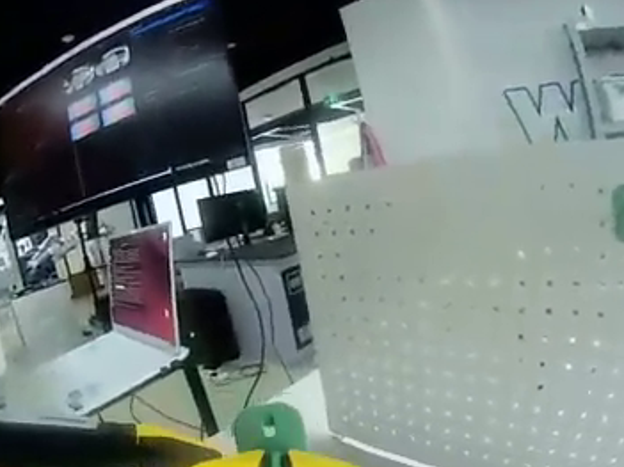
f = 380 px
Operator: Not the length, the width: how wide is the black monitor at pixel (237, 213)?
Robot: 37 centimeters.
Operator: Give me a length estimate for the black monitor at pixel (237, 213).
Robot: 54 centimeters.
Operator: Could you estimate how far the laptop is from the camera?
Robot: 68 centimeters.
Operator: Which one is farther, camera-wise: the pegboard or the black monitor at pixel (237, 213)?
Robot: The black monitor.
